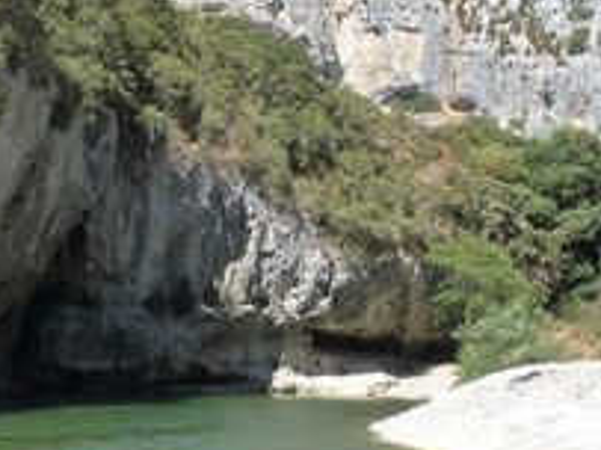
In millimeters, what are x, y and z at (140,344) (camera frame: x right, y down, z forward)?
(-7252, 5436, 69449)

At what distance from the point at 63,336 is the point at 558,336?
2546cm

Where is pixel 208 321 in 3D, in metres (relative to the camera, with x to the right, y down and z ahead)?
(-4.35, 4.54, 72.59)

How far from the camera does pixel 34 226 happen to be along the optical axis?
59414 millimetres

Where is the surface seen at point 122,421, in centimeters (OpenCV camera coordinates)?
(-568, 629, 4892)

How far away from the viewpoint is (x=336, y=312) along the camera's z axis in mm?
77792

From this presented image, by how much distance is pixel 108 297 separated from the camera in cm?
6862

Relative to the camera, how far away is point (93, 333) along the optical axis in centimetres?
6839

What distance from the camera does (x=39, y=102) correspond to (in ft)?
184

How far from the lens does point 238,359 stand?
247 feet

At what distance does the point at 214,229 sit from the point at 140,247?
504 centimetres

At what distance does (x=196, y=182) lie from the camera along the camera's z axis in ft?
232

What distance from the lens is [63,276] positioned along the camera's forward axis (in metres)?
68.2

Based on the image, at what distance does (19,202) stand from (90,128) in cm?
576

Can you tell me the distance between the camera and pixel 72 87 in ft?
194

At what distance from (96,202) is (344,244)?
683 inches

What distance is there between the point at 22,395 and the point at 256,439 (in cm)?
2252
